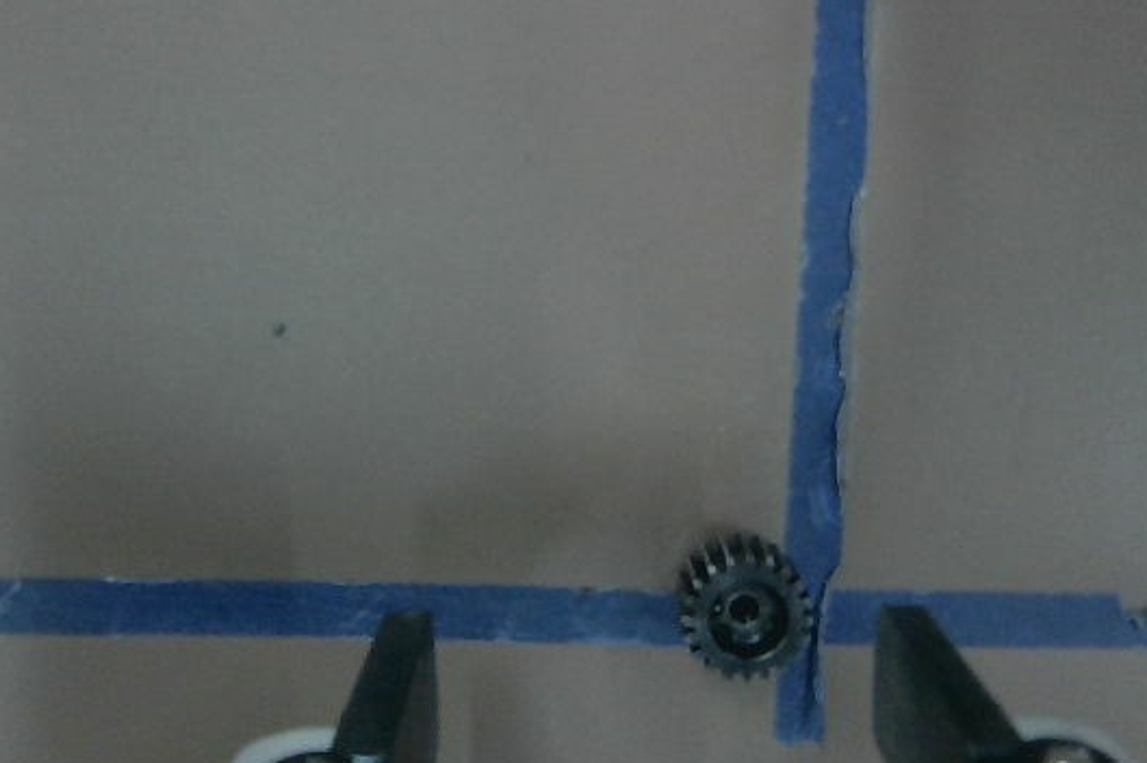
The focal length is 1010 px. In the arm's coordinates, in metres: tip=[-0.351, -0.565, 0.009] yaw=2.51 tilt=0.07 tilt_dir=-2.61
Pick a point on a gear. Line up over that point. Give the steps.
Gear: pixel (744, 597)
Where the gripper would land: (643, 617)
Error right in the image ≈ 0.016 m
Error up in the image ≈ 0.005 m
Image right, in the arm's axes = (cos(yaw), sin(yaw)) = (cos(2.51), sin(2.51)) = (-0.807, 0.590)
Image up, in the arm's axes = (-sin(yaw), cos(yaw)) = (-0.590, -0.807)
Move = error right · image right + error up · image up = 0.016 · (-0.807, 0.590) + 0.005 · (-0.590, -0.807) = (-0.016, 0.005) m
Target = tip + move = (-0.351, -0.565) + (-0.016, 0.005) = (-0.367, -0.560) m
Distance to move = √((-0.016)² + 0.005²) = 0.017 m
Lined up before moving (within 0.02 m)? 0.017 < 0.02, so yes
